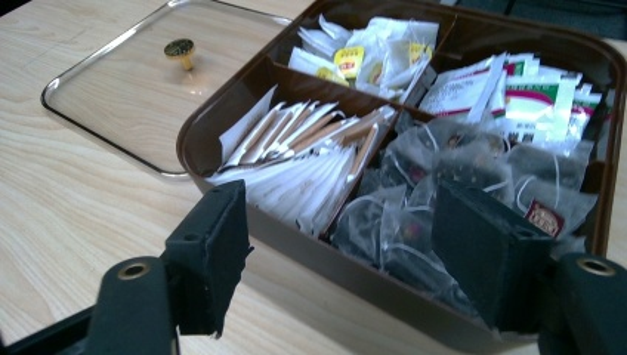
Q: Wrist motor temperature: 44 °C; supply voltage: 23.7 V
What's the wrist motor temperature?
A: The wrist motor is at 44 °C.
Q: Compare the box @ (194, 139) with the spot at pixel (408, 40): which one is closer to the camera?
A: the box @ (194, 139)
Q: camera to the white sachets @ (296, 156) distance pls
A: about 0.23 m
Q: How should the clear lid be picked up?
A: Gently, by its gold knob.
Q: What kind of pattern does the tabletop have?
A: Woodgrain
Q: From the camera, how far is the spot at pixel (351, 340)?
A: about 0.20 m
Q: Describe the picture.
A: A gripper is poised over a brown divided box of tea bags and sachets on a pale wooden table, with a clear lid lying beside it.
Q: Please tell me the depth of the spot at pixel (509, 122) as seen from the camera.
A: about 0.24 m
